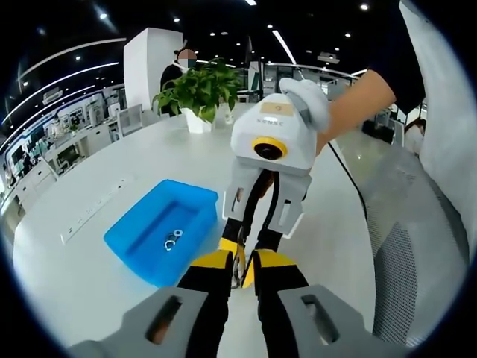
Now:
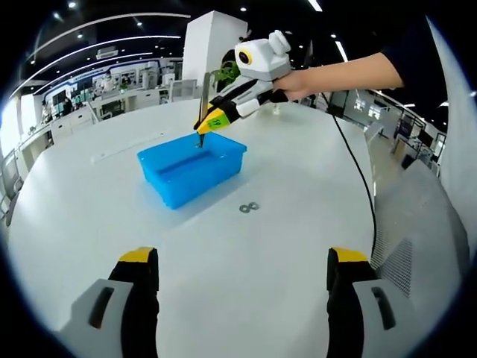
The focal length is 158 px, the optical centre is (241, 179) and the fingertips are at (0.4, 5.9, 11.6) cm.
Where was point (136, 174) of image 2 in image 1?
[110, 253]
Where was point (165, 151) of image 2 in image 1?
[130, 222]
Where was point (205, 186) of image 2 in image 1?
[189, 254]
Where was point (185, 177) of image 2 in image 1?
[163, 250]
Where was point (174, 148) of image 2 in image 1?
[138, 214]
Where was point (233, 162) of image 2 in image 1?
[209, 215]
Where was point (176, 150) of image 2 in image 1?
[141, 215]
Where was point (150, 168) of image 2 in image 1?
[120, 251]
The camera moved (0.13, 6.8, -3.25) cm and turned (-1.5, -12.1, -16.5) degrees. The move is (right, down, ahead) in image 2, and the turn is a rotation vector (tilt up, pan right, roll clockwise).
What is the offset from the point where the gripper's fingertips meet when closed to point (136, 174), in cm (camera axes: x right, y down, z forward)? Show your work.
Match in image 1: (110, 253)
Lens distortion: too large to triangulate
Depth by eye ~ 26.1 cm
Right of the camera ~ -20.9 cm
Down from the camera ~ -1.0 cm
Offset = (right, down, depth) - fingertips = (-20.9, -1.0, 26.1) - (0.4, 5.9, 11.6) = (-21.3, -6.9, 14.5) cm
Between the fingers? no
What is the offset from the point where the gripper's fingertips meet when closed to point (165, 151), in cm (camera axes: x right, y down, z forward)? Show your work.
Match in image 1: (130, 222)
Lens distortion: too large to triangulate
Depth by eye ~ 27.1 cm
Right of the camera ~ -14.6 cm
Down from the camera ~ -5.3 cm
Offset = (right, down, depth) - fingertips = (-14.6, -5.3, 27.1) - (0.4, 5.9, 11.6) = (-15.0, -11.2, 15.5) cm
Between the fingers? no
